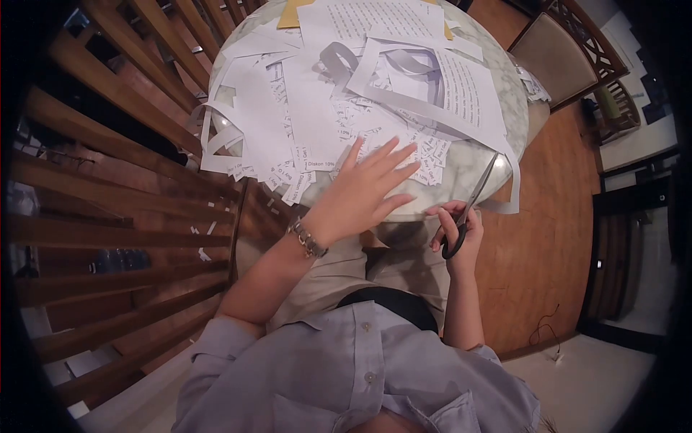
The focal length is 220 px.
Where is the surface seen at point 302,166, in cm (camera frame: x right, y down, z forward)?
(-6.1, -6.4, 29.3)

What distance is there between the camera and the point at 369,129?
0.974 ft

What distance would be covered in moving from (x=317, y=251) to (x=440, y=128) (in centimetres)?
25.4

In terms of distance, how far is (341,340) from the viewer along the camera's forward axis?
232 millimetres

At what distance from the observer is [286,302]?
14.44 inches

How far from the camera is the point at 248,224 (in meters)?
0.984

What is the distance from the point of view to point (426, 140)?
0.984 feet

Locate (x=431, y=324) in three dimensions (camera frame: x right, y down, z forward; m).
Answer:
(0.141, 0.185, 0.319)

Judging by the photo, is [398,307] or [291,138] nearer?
[291,138]

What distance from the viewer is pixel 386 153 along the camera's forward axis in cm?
24.6

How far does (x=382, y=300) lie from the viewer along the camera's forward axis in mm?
327

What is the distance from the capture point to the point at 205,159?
1.055 ft

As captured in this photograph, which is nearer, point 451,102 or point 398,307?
point 451,102

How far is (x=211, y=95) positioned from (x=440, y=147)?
1.321ft

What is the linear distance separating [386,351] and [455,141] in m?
0.308

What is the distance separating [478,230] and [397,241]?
0.179 m

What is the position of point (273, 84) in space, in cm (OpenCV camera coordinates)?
(-12.0, -21.0, 30.2)

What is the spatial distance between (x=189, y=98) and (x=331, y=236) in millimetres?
665

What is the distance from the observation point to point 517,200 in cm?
33.7

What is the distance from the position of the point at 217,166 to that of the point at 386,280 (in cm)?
36.3
